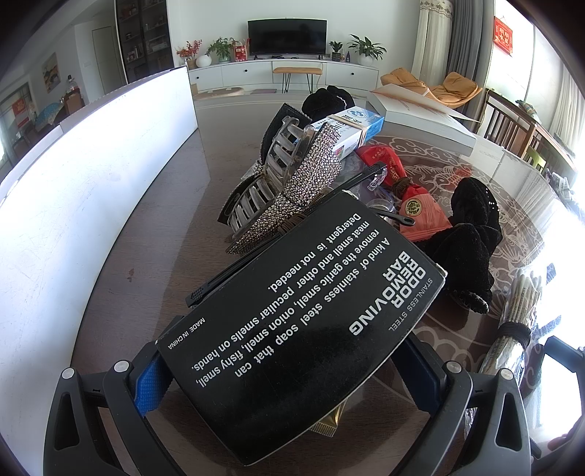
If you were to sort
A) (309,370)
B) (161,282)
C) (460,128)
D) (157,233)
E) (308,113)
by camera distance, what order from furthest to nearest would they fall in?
(460,128), (308,113), (157,233), (161,282), (309,370)

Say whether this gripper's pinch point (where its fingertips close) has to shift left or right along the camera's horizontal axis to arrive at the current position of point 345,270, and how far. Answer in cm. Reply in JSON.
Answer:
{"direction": "right", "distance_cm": 2.2}

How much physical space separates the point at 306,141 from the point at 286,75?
2.605 meters

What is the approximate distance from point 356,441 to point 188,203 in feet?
0.681

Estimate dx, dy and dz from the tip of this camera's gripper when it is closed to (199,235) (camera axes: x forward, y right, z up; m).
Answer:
(0.026, -0.064, 0.048)

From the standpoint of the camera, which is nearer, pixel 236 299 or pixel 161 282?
pixel 236 299

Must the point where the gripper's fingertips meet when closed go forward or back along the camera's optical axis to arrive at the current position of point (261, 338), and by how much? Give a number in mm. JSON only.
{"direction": "back", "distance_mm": 56}

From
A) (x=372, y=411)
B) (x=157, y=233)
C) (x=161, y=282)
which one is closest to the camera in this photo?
(x=372, y=411)

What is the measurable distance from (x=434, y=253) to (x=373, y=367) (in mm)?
92

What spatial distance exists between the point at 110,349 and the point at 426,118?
0.503m

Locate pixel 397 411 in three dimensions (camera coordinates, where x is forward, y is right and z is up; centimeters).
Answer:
(8.7, 5.9, -8.3)

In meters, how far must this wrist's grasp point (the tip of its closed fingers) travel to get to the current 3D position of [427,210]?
0.121

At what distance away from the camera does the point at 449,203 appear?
18.2cm

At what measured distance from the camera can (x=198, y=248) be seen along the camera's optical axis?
151 millimetres

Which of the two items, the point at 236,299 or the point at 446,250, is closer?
the point at 236,299

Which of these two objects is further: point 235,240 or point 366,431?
point 235,240

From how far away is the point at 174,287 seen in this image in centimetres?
13.2

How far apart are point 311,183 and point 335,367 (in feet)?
0.276

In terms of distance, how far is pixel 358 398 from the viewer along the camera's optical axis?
94 millimetres

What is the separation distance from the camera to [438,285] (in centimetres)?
7.5

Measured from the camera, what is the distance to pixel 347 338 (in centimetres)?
7.2

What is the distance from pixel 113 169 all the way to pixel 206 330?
0.160m

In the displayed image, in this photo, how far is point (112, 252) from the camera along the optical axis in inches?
5.88

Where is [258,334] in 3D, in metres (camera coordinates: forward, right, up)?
(0.075, -0.010, -0.028)

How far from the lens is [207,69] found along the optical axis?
184.7cm

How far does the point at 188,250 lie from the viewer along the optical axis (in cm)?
14.9

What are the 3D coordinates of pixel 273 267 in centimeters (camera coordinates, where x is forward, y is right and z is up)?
(8.7, -0.5, -0.5)
